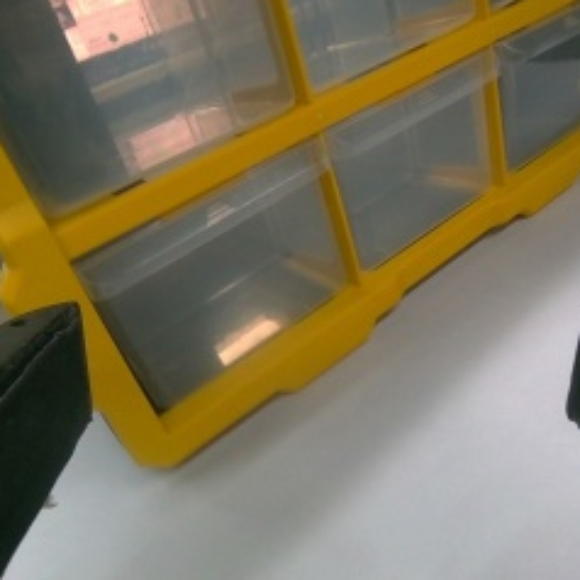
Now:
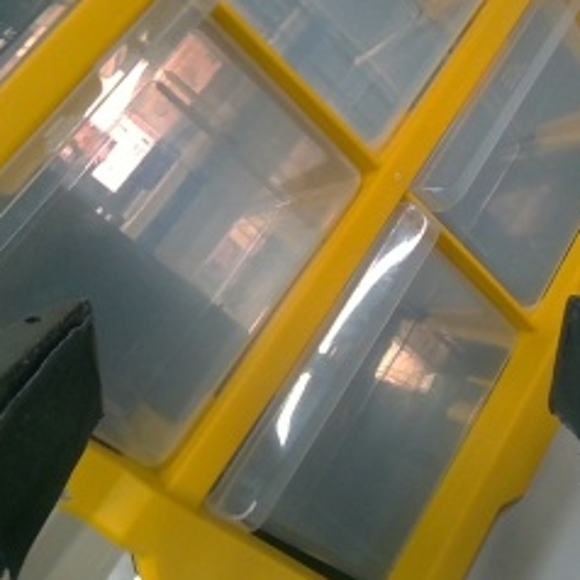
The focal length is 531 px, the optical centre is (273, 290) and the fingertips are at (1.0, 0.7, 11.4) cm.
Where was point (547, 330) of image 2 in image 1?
[366, 289]
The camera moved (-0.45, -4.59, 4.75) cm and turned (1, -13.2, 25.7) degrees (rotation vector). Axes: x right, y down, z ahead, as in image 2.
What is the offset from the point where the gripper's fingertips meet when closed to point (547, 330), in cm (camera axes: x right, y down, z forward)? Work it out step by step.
In image 1: (366, 289)
Lens distortion: small
With the camera's turn undone = (366, 289) rotated by (-1, 13.2, -25.7) degrees = (487, 227)
Disparity in y = 227 - 330 = -103 px
Pixels from centre = 227 - 290 = -63 px
Depth = (focal length * move down - pixels from centre * move ahead) / disparity = (531 * (-4.59) - (-63) * 4.75) / (-103) = (-2437.29 - (-299.25)) / (-103) = -2138.04 / (-103) = 20.8 cm
Right of the camera = (x - centre x) * depth / focal length = (547 - 273) * 20.8 / 531 = 10.7 cm
Down from the camera = (y - centre y) * depth / focal length = (330 - 290) * 20.8 / 531 = 1.6 cm
From the fingertips = (right, down, depth) - fingertips = (10.7, 1.6, 20.8) - (1.0, 0.7, 11.4) = (9.7, 0.9, 9.4) cm
Would closing now pinch that exact spot? no
